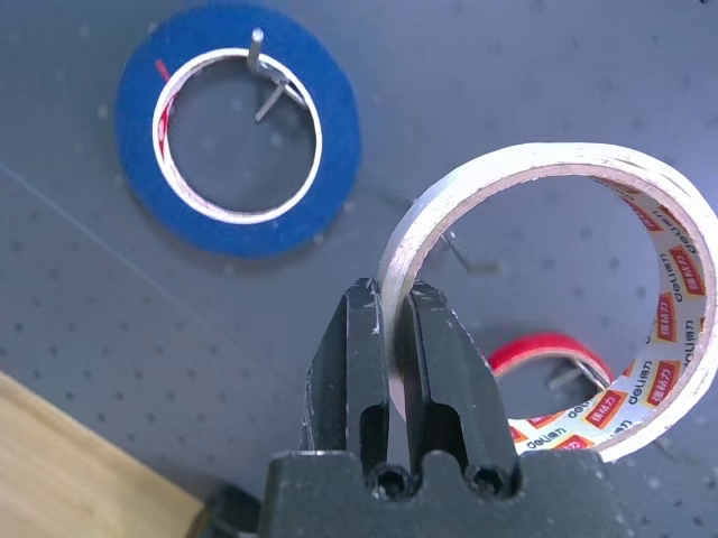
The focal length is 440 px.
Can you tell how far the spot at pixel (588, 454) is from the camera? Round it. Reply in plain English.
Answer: The depth is 6 cm.
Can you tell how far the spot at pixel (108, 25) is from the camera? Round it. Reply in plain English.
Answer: The depth is 21 cm.
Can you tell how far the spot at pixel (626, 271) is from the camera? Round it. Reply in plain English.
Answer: The depth is 24 cm.
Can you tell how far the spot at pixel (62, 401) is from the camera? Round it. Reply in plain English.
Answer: The depth is 29 cm.
